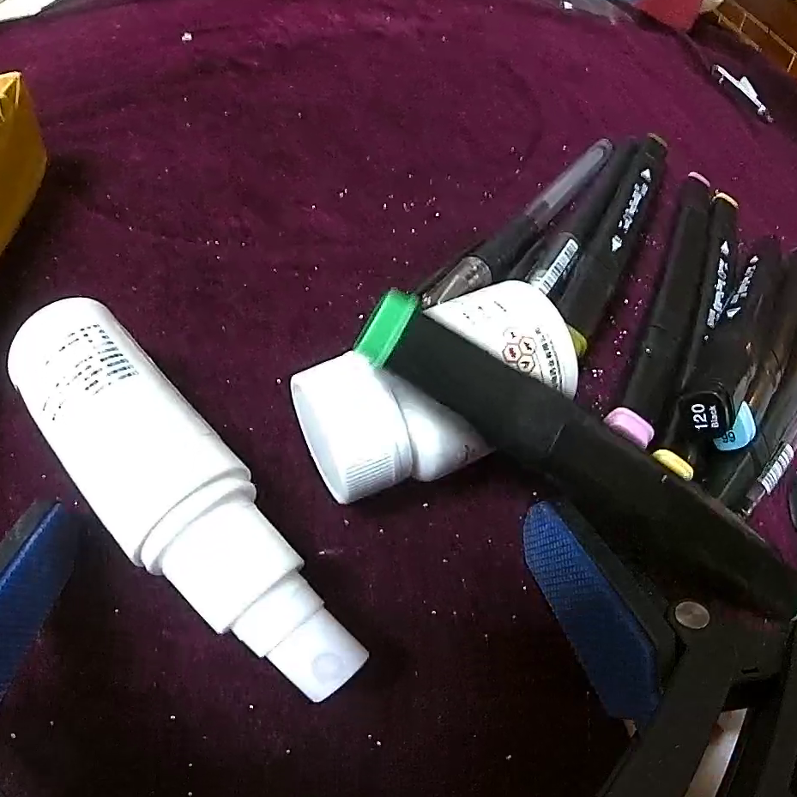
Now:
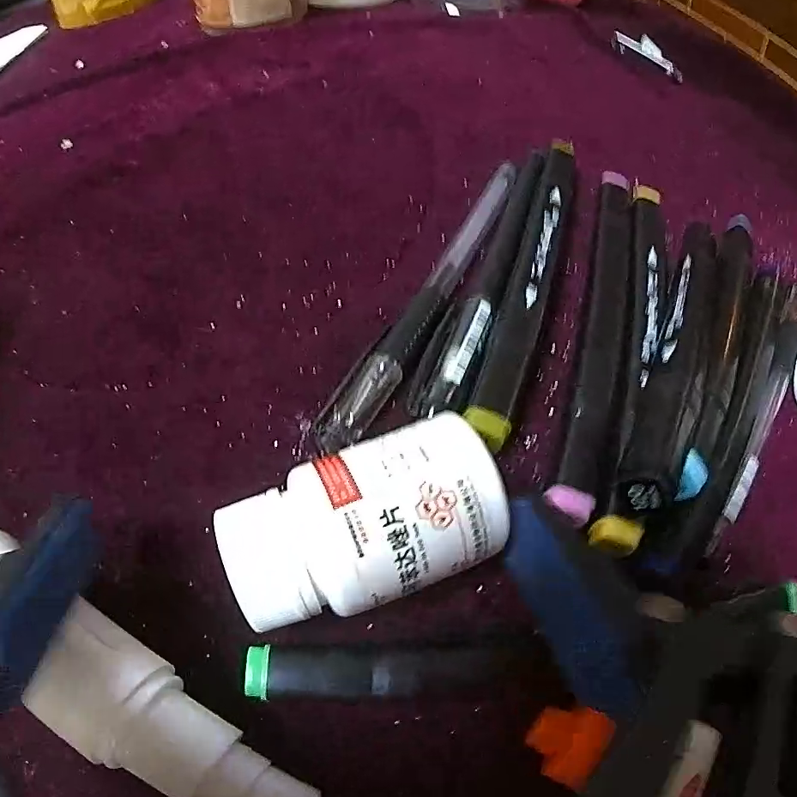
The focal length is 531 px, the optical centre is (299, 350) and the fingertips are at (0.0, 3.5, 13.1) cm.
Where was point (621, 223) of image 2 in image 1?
[701, 211]
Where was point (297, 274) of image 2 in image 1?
[401, 182]
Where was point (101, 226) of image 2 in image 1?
[214, 107]
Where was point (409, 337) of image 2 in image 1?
[501, 253]
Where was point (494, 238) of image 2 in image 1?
[587, 194]
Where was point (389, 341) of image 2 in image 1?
[483, 250]
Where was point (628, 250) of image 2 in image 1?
[705, 234]
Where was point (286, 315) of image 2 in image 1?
[387, 213]
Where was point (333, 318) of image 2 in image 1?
[429, 225]
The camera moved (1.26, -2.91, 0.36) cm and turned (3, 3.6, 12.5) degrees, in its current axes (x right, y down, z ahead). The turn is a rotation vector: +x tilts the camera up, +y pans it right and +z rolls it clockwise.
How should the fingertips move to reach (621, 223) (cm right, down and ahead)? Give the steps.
Same point in image 1: (701, 211)
Lens distortion: too large to triangulate
Depth ≈ 16.3 cm
Right of the camera ≈ 11.7 cm
Down from the camera ≈ -4.6 cm
Offset = (right, down, depth) - fingertips = (11.7, -4.6, 16.3) - (0.0, 3.5, 13.1) = (11.7, -8.1, 3.2) cm
Between the fingers? no
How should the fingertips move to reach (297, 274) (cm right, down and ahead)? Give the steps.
Same point in image 1: (401, 182)
Lens distortion: too large to triangulate
Depth ≈ 17.8 cm
Right of the camera = (x - centre x) * depth / focal length = (297 - 299) * 17.8 / 531 = -0.1 cm
Down from the camera = (y - centre y) * depth / focal length = (274 - 350) * 17.8 / 531 = -2.5 cm
Offset = (right, down, depth) - fingertips = (-0.1, -2.5, 17.8) - (0.0, 3.5, 13.1) = (-0.1, -6.0, 4.7) cm
Between the fingers? no
